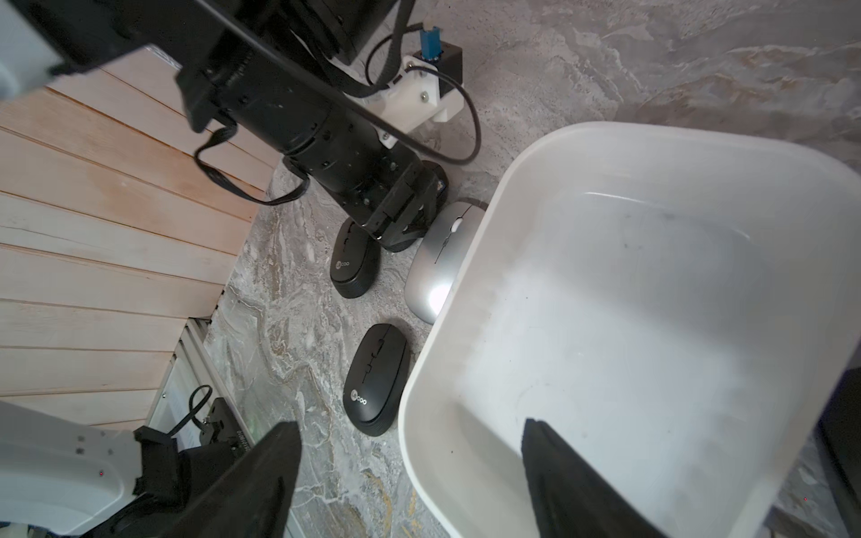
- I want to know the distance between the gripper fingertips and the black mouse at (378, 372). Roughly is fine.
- ~189 millimetres.
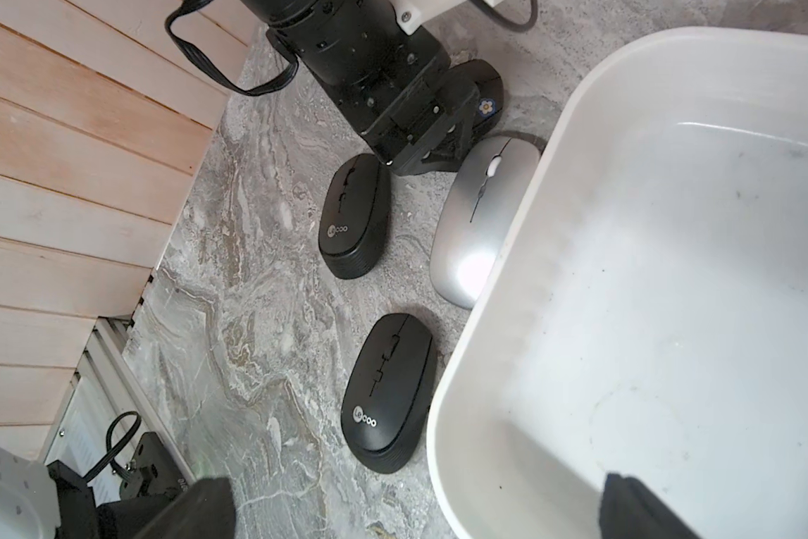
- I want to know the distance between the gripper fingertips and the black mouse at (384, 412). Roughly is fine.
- ~215 millimetres.
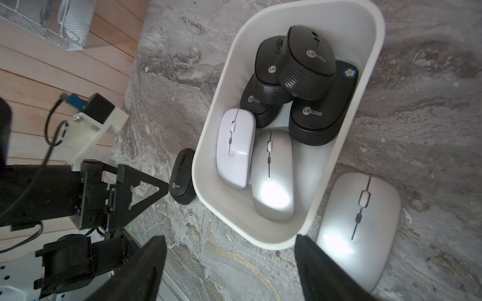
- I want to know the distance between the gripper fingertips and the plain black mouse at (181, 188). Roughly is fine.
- ~223 millimetres.
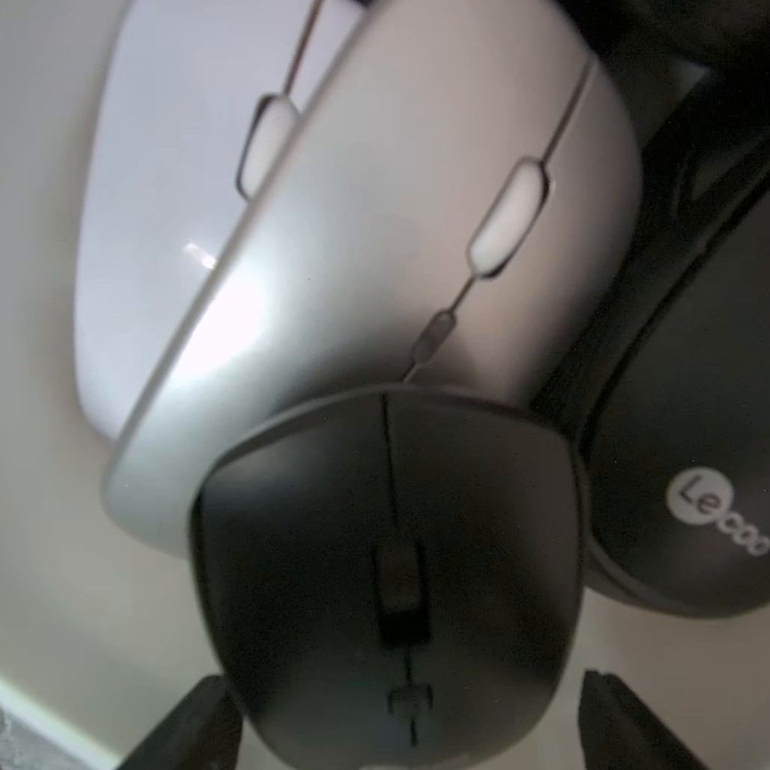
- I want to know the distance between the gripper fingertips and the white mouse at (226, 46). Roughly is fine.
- ~109 millimetres.
